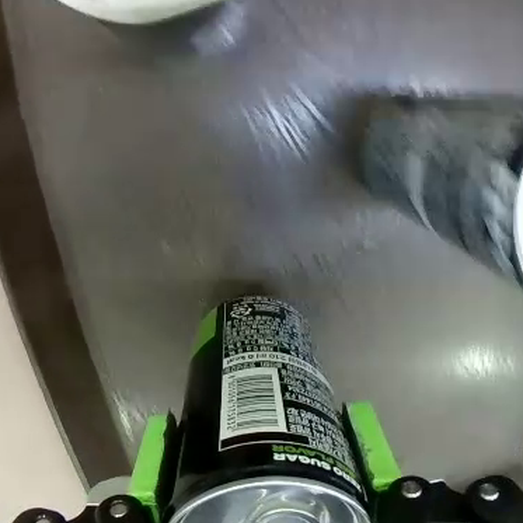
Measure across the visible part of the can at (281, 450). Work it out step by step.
Real size ≈ 4.5 cm
Edge pixels: (181, 450), (351, 450)
Apparent size = 351 - 181 = 170 px
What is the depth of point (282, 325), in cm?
18.2
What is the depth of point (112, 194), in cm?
20.4
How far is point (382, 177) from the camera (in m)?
0.179
